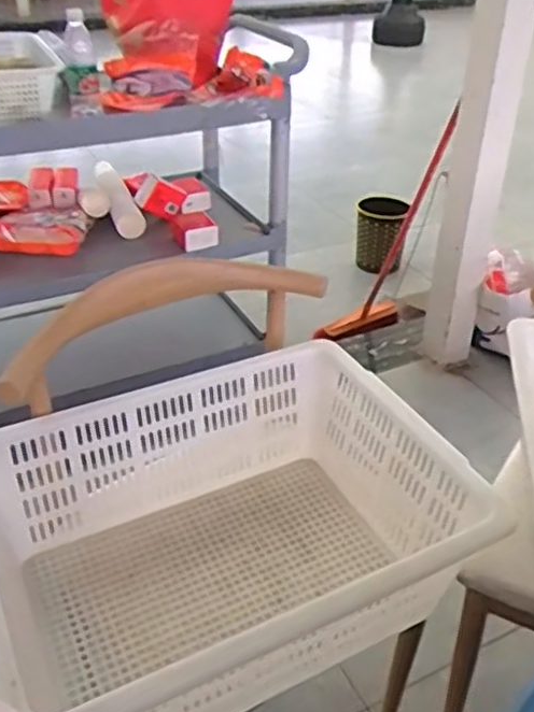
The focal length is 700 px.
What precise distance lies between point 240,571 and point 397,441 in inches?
10.58

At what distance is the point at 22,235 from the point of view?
184.2 centimetres

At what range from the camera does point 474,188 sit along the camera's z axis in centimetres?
180.1

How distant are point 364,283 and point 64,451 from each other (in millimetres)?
2117

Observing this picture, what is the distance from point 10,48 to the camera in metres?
1.829

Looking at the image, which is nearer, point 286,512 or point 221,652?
point 221,652

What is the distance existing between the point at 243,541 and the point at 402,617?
24.8 cm

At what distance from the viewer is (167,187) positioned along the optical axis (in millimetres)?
1996

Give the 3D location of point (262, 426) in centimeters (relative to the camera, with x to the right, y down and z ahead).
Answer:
(-0.7, 10.4, 105.0)

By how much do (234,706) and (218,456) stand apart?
0.374 metres

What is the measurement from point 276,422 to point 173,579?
0.268m

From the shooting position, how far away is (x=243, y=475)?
41.68 inches

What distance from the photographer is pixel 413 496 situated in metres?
0.898

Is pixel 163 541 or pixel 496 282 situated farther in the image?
pixel 496 282

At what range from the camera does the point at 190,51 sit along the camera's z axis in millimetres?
1711

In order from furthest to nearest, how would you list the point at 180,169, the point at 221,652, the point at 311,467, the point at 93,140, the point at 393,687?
the point at 180,169
the point at 93,140
the point at 393,687
the point at 311,467
the point at 221,652

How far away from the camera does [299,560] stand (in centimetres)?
95.2

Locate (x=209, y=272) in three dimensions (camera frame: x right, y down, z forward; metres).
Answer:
(-0.086, -0.125, 1.047)

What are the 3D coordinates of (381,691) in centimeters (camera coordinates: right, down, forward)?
(19.7, 57.5, 123.7)

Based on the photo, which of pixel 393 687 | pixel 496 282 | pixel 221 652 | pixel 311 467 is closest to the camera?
pixel 221 652

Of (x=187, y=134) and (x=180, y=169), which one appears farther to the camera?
(x=180, y=169)

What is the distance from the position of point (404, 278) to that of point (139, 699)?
7.267 feet

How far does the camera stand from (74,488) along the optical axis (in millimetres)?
948
